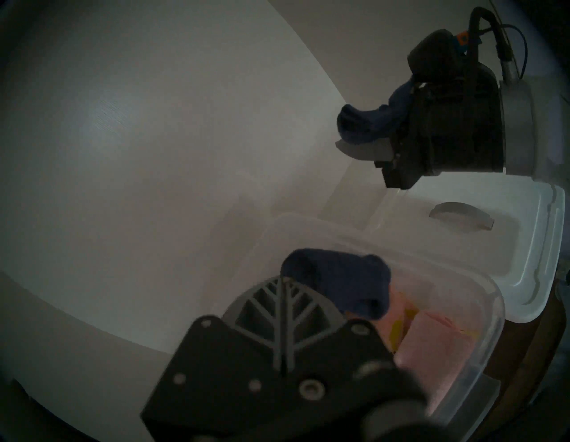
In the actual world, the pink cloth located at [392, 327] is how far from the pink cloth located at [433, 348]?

3.0 inches

